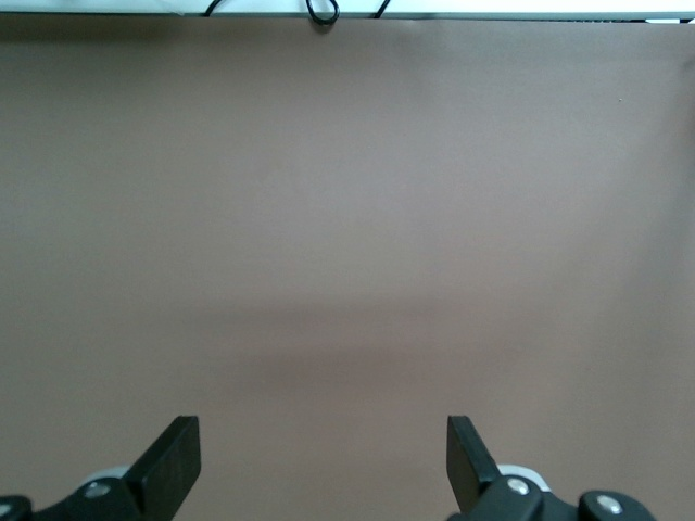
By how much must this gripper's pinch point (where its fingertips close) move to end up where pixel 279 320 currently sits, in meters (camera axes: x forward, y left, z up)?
(0.418, 0.088, -0.014)

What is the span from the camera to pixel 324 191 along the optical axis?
1.882ft

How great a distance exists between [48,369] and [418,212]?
0.556m

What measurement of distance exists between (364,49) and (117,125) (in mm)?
348

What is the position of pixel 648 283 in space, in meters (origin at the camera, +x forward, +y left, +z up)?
(0.592, -0.423, -0.026)

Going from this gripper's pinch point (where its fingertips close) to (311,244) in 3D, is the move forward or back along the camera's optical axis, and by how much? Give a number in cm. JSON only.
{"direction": "forward", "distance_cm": 41.2}

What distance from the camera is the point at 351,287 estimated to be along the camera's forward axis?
581mm

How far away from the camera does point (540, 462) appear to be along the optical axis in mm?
599

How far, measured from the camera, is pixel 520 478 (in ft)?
0.348

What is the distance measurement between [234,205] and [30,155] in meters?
0.280

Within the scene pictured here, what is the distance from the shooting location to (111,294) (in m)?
0.574

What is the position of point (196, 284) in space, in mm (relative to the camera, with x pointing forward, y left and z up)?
(576, 212, -27)

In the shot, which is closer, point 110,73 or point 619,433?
point 110,73

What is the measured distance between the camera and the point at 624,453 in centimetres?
60.2

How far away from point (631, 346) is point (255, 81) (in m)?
0.643

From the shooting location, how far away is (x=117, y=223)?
56.9cm

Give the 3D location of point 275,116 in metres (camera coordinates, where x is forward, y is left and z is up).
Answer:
(0.567, 0.102, 0.201)

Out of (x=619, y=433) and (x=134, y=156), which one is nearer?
(x=134, y=156)

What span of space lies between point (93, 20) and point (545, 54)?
1.998ft

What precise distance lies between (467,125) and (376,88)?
13.4 cm

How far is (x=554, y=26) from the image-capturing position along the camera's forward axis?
1.878 feet

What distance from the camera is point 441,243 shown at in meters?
0.581

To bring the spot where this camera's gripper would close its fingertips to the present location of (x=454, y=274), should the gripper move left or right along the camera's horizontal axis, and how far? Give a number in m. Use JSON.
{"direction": "right", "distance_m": 0.154}

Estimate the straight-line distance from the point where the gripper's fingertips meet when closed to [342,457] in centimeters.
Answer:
47.9
